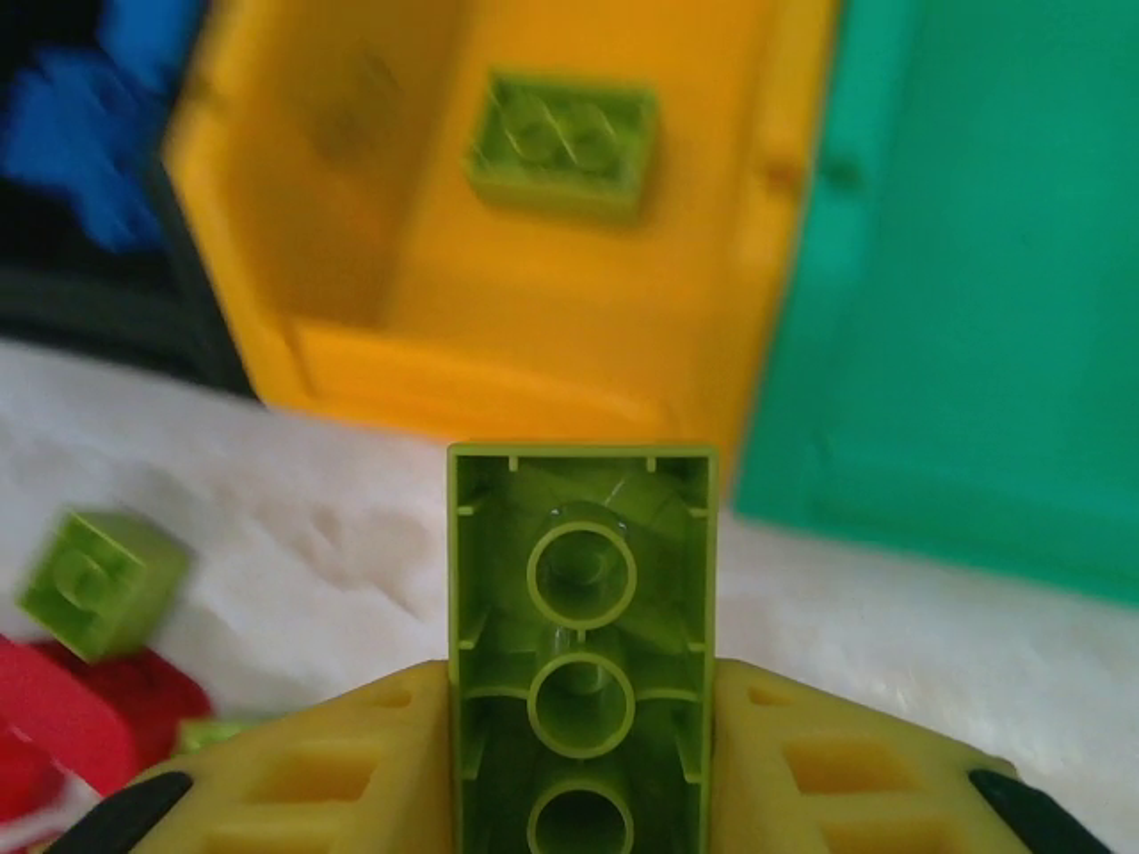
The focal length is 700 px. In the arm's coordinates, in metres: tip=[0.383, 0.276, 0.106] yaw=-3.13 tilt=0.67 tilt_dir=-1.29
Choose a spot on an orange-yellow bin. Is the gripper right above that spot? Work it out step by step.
Orange-yellow bin: at (394, 301)
Spot straight below the gripper: (574, 698)
Offset right in the image ≈ -0.071 m
Offset up in the image ≈ 0.096 m
Image right, in the arm's axes = (cos(yaw), sin(yaw)) = (cos(-3.13), sin(-3.13)) = (-1.000, -0.012)
Image up, in the arm's axes = (-sin(yaw), cos(yaw)) = (0.012, -1.000)
Move = offset right · image right + offset up · image up = -0.071 · (-1.000, -0.012) + 0.096 · (0.012, -1.000) = (0.072, -0.095) m
Goal = tip + move = (0.383, 0.276) + (0.072, -0.095) = (0.455, 0.181) m
Length of the move = √(0.072² + (-0.095)²) = 0.119 m
Lined up (within 0.02 m)? 0.119 ≥ 0.02, so no
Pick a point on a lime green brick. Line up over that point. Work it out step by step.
Lime green brick: at (104, 582)
Spot straight below the gripper: (574, 698)
Offset right in the image ≈ -0.150 m
Offset up in the image ≈ 0.014 m
Image right, in the arm's axes = (cos(yaw), sin(yaw)) = (cos(-3.13), sin(-3.13)) = (-1.000, -0.012)
Image up, in the arm's axes = (-sin(yaw), cos(yaw)) = (0.012, -1.000)
Move = offset right · image right + offset up · image up = -0.150 · (-1.000, -0.012) + 0.014 · (0.012, -1.000) = (0.150, -0.012) m
Goal = tip + move = (0.383, 0.276) + (0.150, -0.012) = (0.533, 0.264) m
Length of the move = √(0.150² + (-0.012)²) = 0.150 m
Already lined up (within 0.02 m)? 0.150 ≥ 0.02, so no
